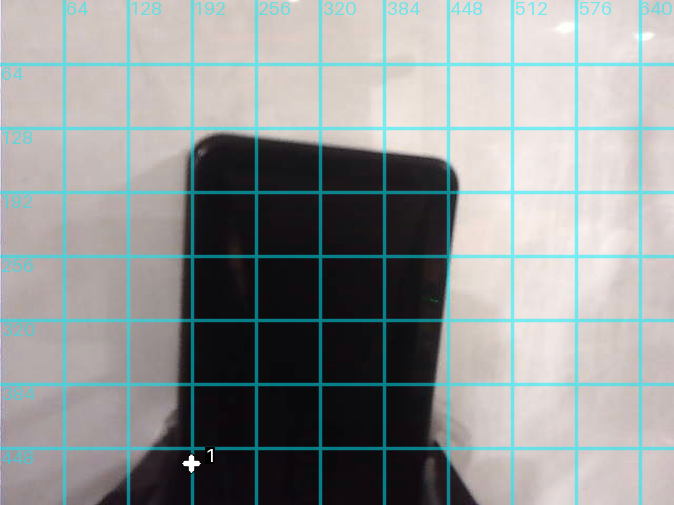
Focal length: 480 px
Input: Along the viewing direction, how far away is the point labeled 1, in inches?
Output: 3.4 in.
